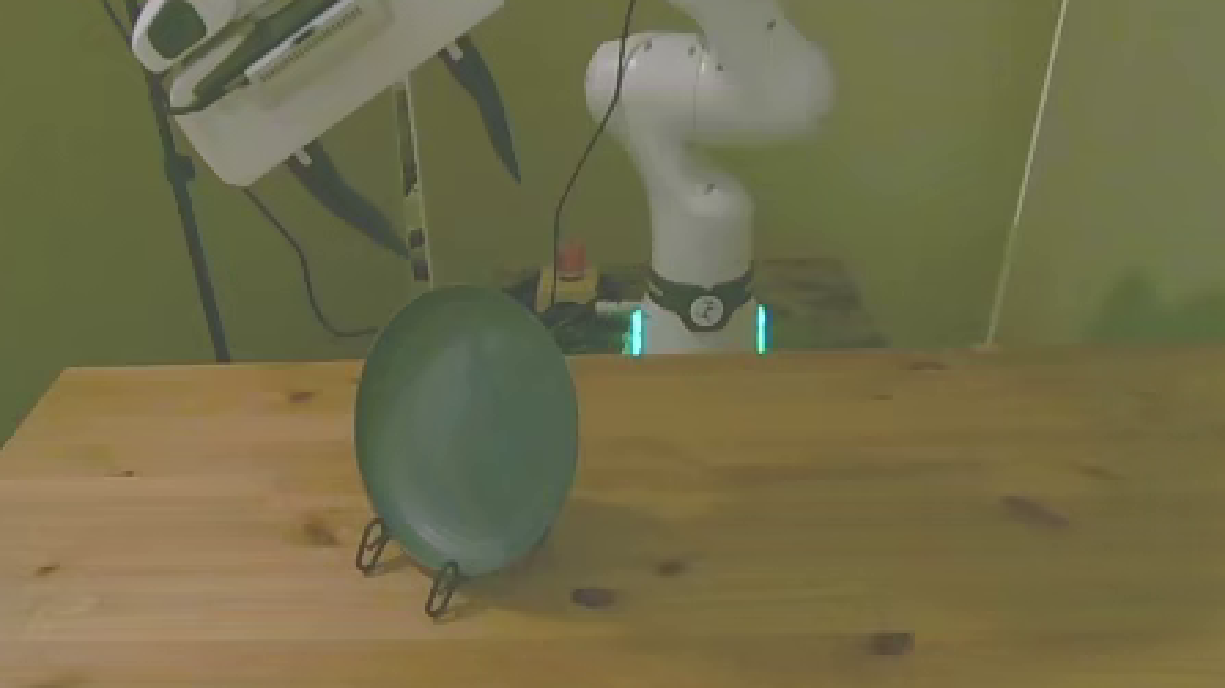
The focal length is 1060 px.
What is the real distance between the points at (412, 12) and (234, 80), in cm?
10.6
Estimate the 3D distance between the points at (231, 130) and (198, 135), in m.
0.018
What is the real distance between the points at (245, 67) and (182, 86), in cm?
3.6
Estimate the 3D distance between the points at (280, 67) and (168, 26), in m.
0.063
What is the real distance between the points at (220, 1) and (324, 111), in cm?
8.4
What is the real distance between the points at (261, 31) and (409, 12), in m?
0.081
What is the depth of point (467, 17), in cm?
59.3
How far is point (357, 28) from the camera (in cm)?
58.6
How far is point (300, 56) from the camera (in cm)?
58.9
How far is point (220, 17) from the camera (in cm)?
55.1
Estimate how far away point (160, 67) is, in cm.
56.6
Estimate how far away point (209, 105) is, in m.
0.595
